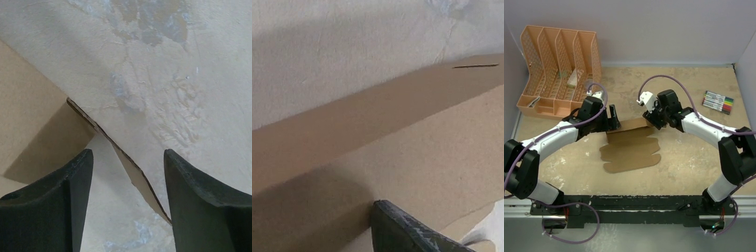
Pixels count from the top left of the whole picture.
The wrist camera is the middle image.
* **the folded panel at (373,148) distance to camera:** 15 cm
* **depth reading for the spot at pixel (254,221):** 12 cm
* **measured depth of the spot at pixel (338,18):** 24 cm
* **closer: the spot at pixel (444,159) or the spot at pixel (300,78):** the spot at pixel (444,159)
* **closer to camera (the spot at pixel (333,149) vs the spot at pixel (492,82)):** the spot at pixel (333,149)
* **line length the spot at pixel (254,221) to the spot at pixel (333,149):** 4 cm
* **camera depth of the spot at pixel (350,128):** 18 cm
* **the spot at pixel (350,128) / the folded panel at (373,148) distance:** 3 cm
